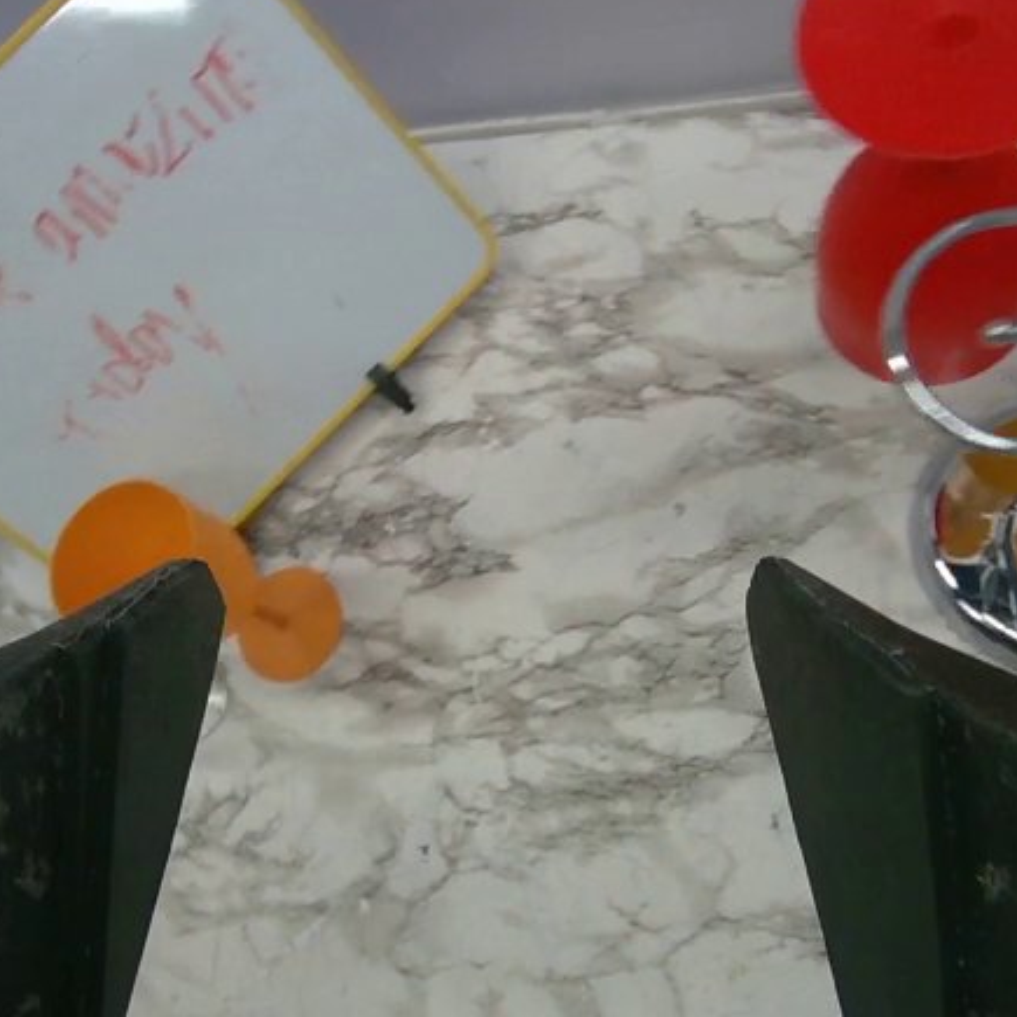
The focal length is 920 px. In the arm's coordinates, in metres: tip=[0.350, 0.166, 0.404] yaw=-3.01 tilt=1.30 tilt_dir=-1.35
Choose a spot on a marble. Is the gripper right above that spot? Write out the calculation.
Marble: pixel (515, 812)
Where the gripper would land: (721, 777)
Gap right in the picture ~ -0.115 m
Gap up in the picture ~ -0.015 m
Picture right, in the arm's axes = (cos(yaw), sin(yaw)) = (cos(-3.01), sin(-3.01)) = (-0.991, -0.131)
Picture up, in the arm's axes = (-sin(yaw), cos(yaw)) = (0.131, -0.991)
Move = gap right * picture right + gap up * picture up = -0.115 * (-0.991, -0.131) + (-0.015) * (0.131, -0.991) = (0.112, 0.030) m
Target = tip + move = (0.350, 0.166) + (0.112, 0.030) = (0.462, 0.196) m
Distance to move = sqrt(0.112**2 + 0.030**2) = 0.116 m
Lined up (within 0.02 m)? 0.116 >= 0.02, so no
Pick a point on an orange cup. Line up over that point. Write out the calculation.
Orange cup: pixel (136, 527)
Where the gripper would land: (721, 777)
Gap right in the picture ~ -0.279 m
Gap up in the picture ~ 0.124 m
Picture right, in the arm's axes = (cos(yaw), sin(yaw)) = (cos(-3.01), sin(-3.01)) = (-0.991, -0.131)
Picture up, in the arm's axes = (-sin(yaw), cos(yaw)) = (0.131, -0.991)
Move = gap right * picture right + gap up * picture up = -0.279 * (-0.991, -0.131) + 0.124 * (0.131, -0.991) = (0.293, -0.086) m
Target = tip + move = (0.350, 0.166) + (0.293, -0.086) = (0.643, 0.080) m
Distance to move = sqrt(0.293**2 + (-0.086)**2) = 0.305 m
Lined up already (within 0.02 m)? 0.305 >= 0.02, so no
